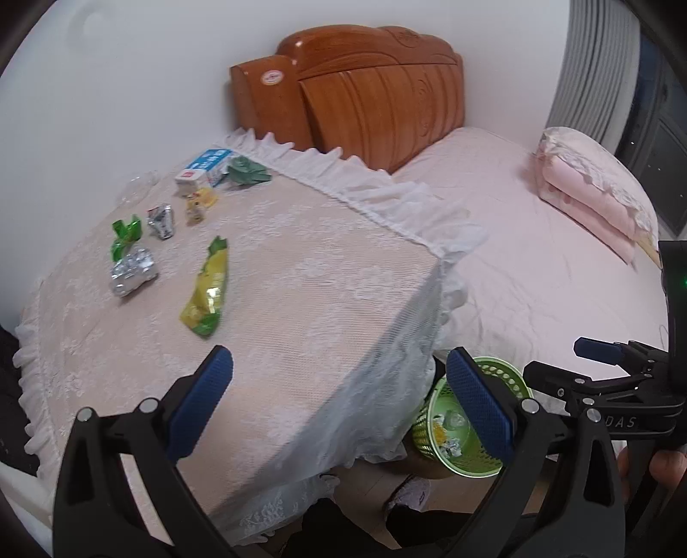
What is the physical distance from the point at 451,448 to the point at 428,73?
141.2 centimetres

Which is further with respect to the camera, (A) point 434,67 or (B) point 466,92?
(B) point 466,92

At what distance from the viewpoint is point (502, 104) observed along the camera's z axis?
1.15m

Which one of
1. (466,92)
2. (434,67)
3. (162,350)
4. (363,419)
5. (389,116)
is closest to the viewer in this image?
(162,350)

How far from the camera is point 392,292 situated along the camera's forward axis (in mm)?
265

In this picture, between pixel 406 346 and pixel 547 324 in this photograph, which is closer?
pixel 406 346

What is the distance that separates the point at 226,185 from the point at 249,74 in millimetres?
270

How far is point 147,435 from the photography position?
0.166ft

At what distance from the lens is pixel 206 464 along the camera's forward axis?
0.544 feet

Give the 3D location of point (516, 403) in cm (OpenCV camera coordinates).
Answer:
(6.0, 4.1, 6.7)

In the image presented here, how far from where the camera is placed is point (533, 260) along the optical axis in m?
0.69

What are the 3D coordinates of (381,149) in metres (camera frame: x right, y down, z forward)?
(0.143, -0.439, 0.806)

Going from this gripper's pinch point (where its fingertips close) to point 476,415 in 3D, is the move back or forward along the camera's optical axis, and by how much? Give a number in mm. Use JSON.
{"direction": "back", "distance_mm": 51}

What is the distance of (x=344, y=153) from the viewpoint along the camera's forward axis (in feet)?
2.23

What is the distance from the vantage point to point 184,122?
0.45 meters

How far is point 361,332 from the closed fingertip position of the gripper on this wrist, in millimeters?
113

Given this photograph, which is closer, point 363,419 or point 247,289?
point 247,289

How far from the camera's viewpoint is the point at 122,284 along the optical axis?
0.26 meters

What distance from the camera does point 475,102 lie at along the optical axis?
1258 millimetres

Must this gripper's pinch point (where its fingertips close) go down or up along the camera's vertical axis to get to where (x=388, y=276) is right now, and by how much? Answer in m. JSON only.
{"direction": "up", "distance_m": 0.039}

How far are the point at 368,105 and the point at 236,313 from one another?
724 millimetres

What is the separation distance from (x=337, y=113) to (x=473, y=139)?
42.04 inches

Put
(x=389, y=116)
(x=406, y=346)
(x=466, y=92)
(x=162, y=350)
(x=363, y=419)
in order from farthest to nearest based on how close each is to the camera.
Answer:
(x=466, y=92) → (x=389, y=116) → (x=363, y=419) → (x=406, y=346) → (x=162, y=350)

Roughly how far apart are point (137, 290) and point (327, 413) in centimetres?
29.5

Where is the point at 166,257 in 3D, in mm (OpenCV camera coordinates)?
(-245, -32, 320)

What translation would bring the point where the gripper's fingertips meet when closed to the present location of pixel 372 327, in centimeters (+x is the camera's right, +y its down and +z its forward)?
(3.2, 1.0, 11.2)

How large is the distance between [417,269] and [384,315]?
0.228 ft
